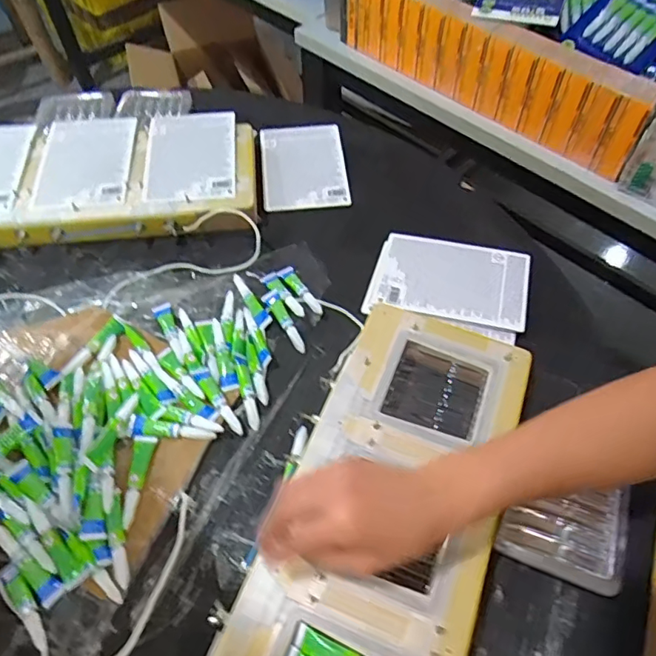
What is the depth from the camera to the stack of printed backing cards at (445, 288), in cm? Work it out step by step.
Opposite edges: (373, 271), (527, 302)
True span across the view ≈ 18.5 cm
Span in the image = √((527 - 373)² + (302 - 271)²) = 157 px
Focal length ≈ 530 px
Depth = focal length × true span / span in the image = 530 × 18.5 / 157 = 62.5 cm
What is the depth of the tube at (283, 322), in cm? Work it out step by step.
Opposite edges: (265, 293), (305, 351)
True span across the view ≈ 7.8 cm
Span in the image = √((305 - 265)² + (351 - 293)²) = 70 px
Depth = focal length × true span / span in the image = 530 × 7.8 / 70 = 59.1 cm
